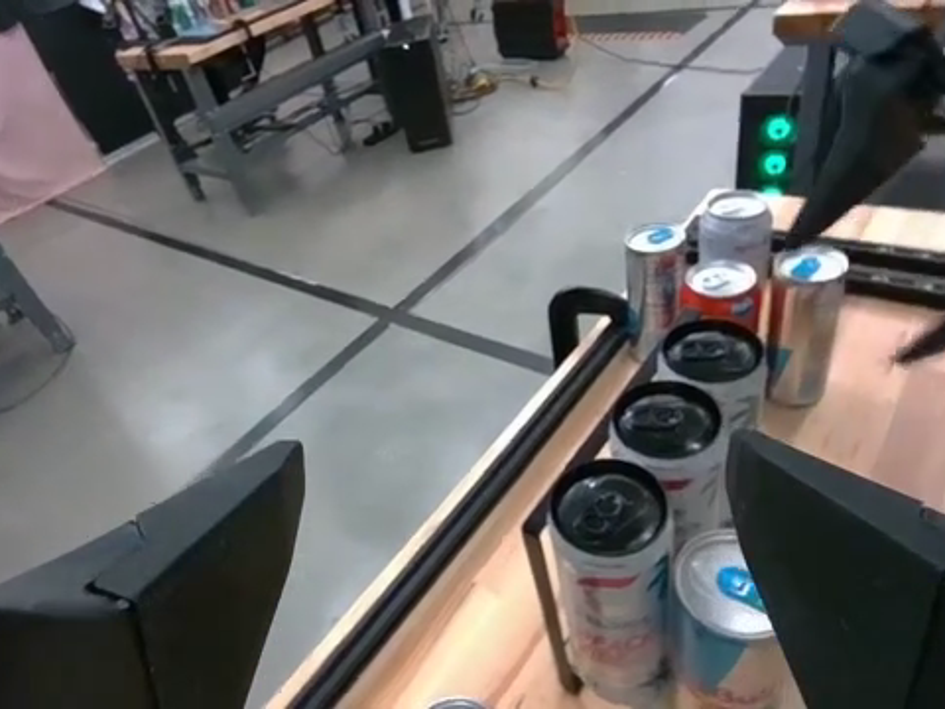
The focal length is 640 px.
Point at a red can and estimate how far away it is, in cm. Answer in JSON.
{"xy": [721, 294], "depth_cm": 51.1}
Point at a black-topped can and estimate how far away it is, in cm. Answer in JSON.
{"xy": [668, 432], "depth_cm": 32.4}
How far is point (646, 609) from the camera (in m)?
0.300
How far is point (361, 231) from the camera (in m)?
2.973
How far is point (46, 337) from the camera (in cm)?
268.2
